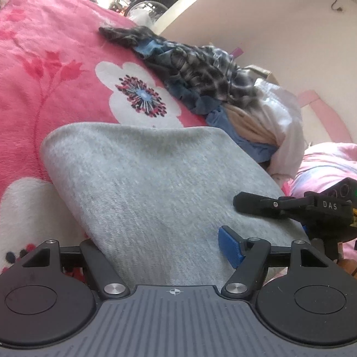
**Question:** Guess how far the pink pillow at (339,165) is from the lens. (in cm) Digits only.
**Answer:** 73.6

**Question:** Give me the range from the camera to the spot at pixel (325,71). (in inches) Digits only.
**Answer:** 45.8

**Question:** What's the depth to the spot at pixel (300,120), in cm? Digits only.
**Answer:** 59.8

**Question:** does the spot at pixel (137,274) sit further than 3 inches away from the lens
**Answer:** Yes.

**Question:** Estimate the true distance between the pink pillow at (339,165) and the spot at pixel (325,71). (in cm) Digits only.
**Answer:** 101.3

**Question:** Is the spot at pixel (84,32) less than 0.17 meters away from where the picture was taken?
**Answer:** No.

